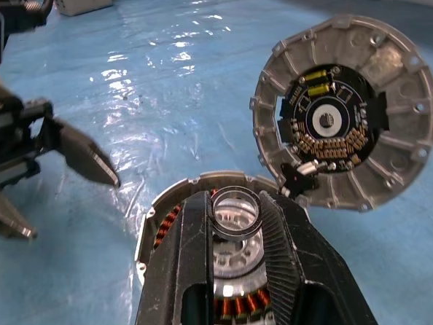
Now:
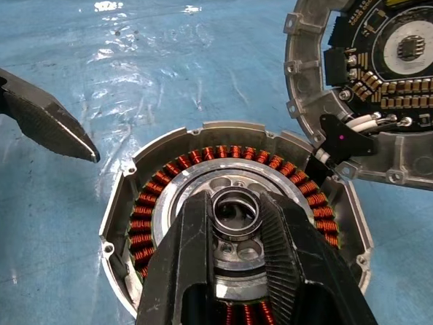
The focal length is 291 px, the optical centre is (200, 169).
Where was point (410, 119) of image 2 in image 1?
[334, 164]
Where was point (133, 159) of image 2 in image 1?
[152, 205]
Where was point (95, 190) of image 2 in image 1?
[122, 230]
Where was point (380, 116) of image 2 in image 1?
[317, 163]
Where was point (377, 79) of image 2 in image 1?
[312, 139]
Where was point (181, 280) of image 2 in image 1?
on the gripper
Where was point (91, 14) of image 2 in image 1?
[101, 82]
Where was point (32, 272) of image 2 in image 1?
[82, 294]
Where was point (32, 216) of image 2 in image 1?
[76, 254]
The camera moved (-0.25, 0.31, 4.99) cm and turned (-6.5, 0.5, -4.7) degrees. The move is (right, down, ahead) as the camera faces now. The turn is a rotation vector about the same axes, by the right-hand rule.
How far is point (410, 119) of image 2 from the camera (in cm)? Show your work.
Same point in image 1: (334, 164)
Lens distortion: small
Corrected for the turn = (334, 164) rotated by (6.5, -0.5, 4.7) degrees = (333, 142)
Disparity in x = 333 - 410 = -77 px
Pixels from centre = 333 - 200 = 133 px
Depth = (focal length * move right - pixels from centre * move ahead) / disparity = (291 * (-0.25) - 133 * 4.99) / (-77) = (-72.75 - 663.67) / (-77) = -736.42 / (-77) = 9.6 cm
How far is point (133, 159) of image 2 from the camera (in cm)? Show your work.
Same point in image 1: (152, 205)
Lens distortion: small
Corrected for the turn = (152, 205) rotated by (6.5, -0.5, 4.7) degrees = (148, 168)
Disparity in x = 148 - 133 = 15 px
Pixels from centre = 148 - 200 = -52 px
Depth = (focal length * move right - pixels from centre * move ahead) / disparity = (291 * (-0.25) - (-52) * 4.99) / 15 = (-72.75 - (-259.48)) / 15 = 186.73 / 15 = 12.4 cm
